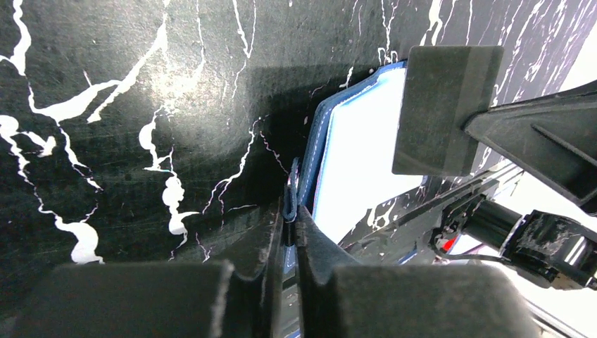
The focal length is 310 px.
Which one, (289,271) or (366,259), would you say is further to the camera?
(366,259)

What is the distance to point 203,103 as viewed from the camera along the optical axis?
0.368 feet

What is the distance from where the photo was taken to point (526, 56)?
0.336 m

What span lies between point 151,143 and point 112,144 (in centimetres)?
1.2

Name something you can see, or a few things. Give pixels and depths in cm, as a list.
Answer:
- grey rectangle (445, 108): 19.0 cm

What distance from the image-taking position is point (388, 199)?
0.259 metres

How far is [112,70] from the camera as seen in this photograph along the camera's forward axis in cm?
8.9

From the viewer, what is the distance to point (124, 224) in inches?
4.44

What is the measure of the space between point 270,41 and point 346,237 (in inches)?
6.43

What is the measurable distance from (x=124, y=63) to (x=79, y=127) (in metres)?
0.024

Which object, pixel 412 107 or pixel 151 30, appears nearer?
pixel 151 30

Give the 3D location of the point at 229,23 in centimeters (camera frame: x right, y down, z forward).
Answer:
(-2.2, -5.2, 10.6)

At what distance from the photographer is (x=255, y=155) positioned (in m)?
0.140

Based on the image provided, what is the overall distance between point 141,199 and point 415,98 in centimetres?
16.3

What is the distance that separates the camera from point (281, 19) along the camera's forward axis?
0.118 m

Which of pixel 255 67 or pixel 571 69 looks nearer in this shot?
pixel 255 67

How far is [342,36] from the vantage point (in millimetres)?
143

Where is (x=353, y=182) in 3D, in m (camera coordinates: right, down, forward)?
(0.038, 0.006, 0.194)
